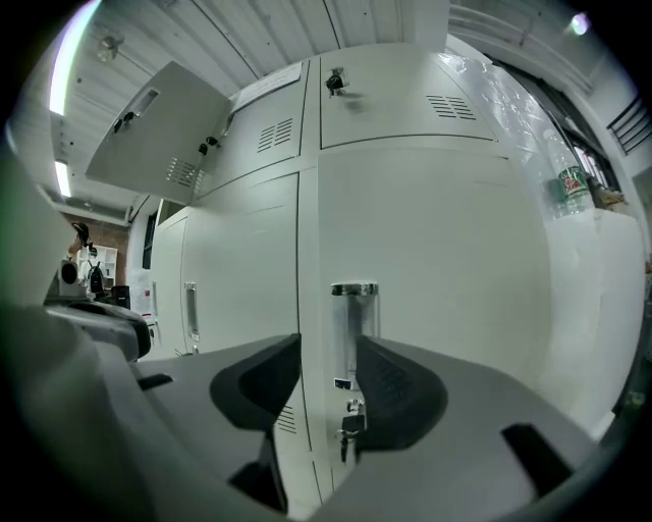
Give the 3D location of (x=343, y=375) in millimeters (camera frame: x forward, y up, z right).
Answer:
(148, -127, 16)

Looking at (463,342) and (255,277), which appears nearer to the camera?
(463,342)

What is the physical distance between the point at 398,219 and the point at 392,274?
0.057 meters

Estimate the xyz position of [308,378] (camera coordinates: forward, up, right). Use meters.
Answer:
(0.158, -0.141, -0.025)

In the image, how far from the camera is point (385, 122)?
0.163m

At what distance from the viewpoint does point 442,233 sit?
0.441 ft

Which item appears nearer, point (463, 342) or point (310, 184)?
point (463, 342)

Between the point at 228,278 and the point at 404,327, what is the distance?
237 mm

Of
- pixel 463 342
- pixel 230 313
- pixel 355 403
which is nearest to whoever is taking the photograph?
pixel 463 342

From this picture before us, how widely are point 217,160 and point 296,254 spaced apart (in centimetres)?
31.2

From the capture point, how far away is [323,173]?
17.9 centimetres

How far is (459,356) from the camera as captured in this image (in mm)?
115

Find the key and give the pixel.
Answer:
(351, 417)

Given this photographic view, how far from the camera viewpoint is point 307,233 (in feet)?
0.577

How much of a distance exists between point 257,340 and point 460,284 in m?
0.246

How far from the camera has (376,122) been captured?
0.166 m

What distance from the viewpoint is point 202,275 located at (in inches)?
8.91

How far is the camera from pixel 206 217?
0.792 ft
